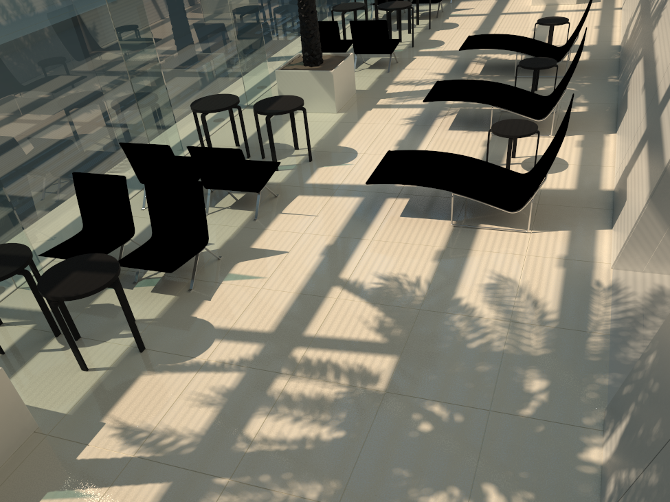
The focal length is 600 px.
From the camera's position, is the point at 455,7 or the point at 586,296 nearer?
the point at 586,296

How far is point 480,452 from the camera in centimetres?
404

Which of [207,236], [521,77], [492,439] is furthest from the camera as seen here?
[521,77]

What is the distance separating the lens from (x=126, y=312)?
204 inches

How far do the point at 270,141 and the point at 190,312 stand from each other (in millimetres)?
3271

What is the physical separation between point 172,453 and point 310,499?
116 centimetres

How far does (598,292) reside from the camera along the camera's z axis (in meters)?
5.53

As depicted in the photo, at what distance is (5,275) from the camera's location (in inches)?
207

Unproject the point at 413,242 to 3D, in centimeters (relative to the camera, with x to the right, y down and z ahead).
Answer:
(85, -8, 660)

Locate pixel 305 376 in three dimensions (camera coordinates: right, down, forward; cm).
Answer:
(-25, 104, 490)

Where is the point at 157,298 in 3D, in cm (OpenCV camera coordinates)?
(-181, 48, 614)

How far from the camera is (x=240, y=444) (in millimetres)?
4314

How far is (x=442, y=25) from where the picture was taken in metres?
14.6

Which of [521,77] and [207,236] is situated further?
[521,77]

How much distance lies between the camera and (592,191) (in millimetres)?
7217

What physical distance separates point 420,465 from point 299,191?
15.3ft

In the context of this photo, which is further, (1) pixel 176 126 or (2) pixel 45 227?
(1) pixel 176 126

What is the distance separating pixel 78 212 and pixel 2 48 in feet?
5.96

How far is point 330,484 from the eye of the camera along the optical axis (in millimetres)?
3918

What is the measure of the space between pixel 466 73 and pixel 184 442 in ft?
29.9

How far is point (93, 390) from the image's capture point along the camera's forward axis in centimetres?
500

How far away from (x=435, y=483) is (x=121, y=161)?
6064mm

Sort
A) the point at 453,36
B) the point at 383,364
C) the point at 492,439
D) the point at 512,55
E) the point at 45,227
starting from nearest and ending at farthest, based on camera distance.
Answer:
the point at 492,439, the point at 383,364, the point at 45,227, the point at 512,55, the point at 453,36
